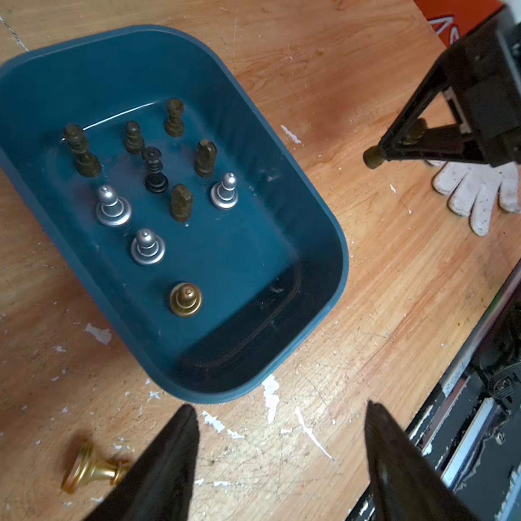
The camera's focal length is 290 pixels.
What's the spacing between the jaw tips and the small gold pawn located at (92, 469) (mm)? 159 millimeters
